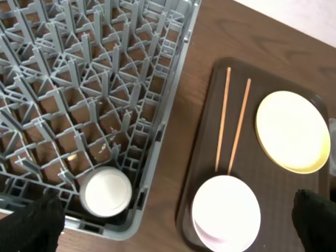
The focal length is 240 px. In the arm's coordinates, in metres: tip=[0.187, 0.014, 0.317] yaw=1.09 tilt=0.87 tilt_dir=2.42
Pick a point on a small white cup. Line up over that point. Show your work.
Small white cup: at (106, 191)
Where the gripper would land: (122, 212)
Offset right in the picture: about -0.021 m
Offset up in the picture: about 0.024 m
Picture right, in the arm's axes = (cos(yaw), sin(yaw)) = (cos(1.09), sin(1.09)) = (0.462, 0.887)
Picture up, in the arm's axes = (-sin(yaw), cos(yaw)) = (-0.887, 0.462)
Move = offset right * picture right + offset up * picture up = -0.021 * (0.462, 0.887) + 0.024 * (-0.887, 0.462) = (-0.031, -0.008) m
New position = tip + move = (0.187, 0.014) + (-0.031, -0.008) = (0.156, 0.006) m
Distance to move = sqrt((-0.031)^2 + (-0.008)^2) = 0.032 m
Already lined up (within 0.02 m)? 0.032 >= 0.02, so no
